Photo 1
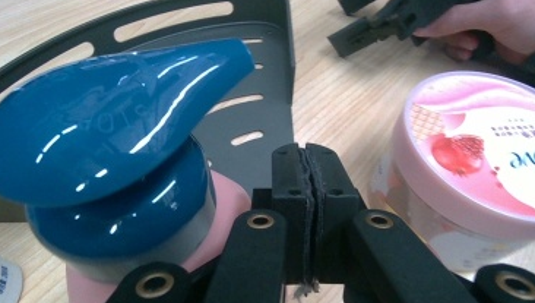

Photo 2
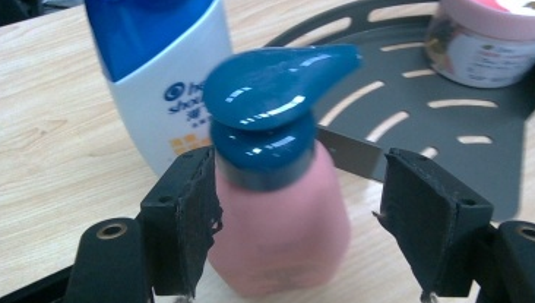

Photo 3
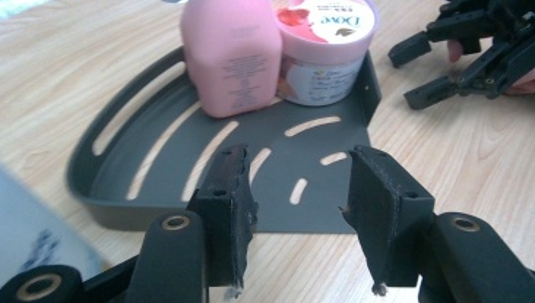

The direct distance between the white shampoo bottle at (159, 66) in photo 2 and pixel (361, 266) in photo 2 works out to 166 mm.
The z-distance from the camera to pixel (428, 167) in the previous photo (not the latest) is 89 mm.
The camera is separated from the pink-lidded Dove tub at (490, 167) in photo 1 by 145 mm.
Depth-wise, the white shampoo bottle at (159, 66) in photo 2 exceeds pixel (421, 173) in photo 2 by 35 mm.
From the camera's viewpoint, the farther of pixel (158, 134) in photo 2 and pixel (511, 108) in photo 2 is pixel (511, 108) in photo 2.
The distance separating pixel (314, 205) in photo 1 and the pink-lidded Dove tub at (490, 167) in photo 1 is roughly 110 mm.
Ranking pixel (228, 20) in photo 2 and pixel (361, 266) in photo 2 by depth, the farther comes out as pixel (228, 20) in photo 2.
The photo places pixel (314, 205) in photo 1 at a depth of 83 mm.
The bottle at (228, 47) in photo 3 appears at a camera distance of 222 mm.
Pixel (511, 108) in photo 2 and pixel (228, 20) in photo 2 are 292 mm apart.
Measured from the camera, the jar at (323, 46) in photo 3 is 245 mm away.
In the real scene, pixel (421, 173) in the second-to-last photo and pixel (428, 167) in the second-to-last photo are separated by 5 mm, point to point.
